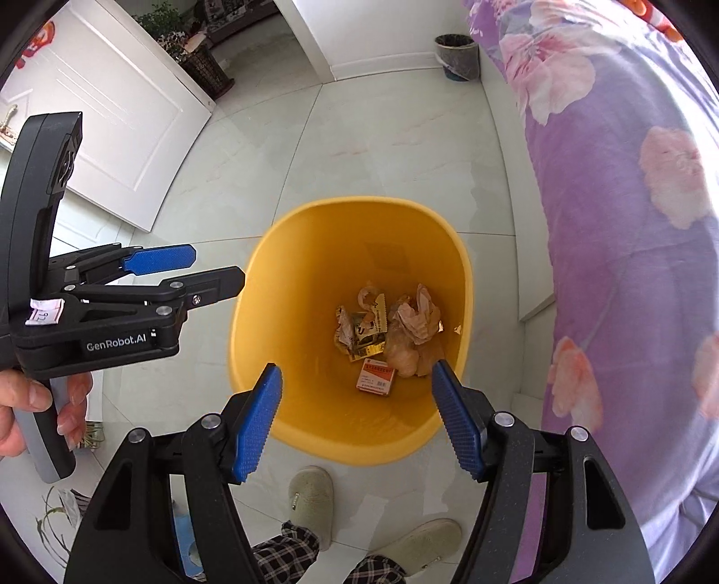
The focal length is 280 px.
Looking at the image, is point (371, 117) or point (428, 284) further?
point (371, 117)

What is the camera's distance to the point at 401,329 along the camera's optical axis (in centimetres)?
38.8

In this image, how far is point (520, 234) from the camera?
513mm

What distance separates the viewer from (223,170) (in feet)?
3.125

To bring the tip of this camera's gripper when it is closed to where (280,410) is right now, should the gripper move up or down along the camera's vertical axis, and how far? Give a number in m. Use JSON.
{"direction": "down", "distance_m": 0.070}

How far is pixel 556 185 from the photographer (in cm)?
17.3

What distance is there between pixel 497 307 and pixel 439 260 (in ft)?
1.150

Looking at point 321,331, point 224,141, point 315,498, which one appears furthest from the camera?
point 224,141

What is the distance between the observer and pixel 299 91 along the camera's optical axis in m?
0.975

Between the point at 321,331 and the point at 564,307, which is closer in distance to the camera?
the point at 564,307

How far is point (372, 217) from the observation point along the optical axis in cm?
25.7

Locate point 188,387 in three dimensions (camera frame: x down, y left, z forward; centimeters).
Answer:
(28.8, 53.9, 72.0)

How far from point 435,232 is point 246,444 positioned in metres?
0.208

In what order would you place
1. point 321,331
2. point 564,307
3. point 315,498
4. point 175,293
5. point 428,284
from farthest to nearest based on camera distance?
point 315,498 > point 321,331 > point 428,284 > point 564,307 > point 175,293

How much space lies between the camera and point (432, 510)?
45.0 cm

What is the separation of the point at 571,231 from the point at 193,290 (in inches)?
9.54

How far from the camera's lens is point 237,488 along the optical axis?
0.585m

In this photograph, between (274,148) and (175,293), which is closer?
(175,293)

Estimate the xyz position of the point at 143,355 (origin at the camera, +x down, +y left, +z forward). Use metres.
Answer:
(0.023, 0.085, 0.083)

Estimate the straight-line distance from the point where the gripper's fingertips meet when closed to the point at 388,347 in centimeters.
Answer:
26.3

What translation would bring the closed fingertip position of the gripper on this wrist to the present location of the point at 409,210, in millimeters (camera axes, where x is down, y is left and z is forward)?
(-109, -42, 97)

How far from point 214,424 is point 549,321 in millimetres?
450

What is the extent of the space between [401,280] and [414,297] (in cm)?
3.6

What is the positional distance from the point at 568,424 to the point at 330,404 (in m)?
0.264

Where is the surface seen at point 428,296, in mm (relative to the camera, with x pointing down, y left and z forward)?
(0, -97, 379)

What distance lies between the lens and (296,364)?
34.1cm

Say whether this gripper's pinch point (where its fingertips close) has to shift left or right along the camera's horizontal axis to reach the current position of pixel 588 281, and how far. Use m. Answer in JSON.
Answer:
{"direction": "right", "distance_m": 0.148}
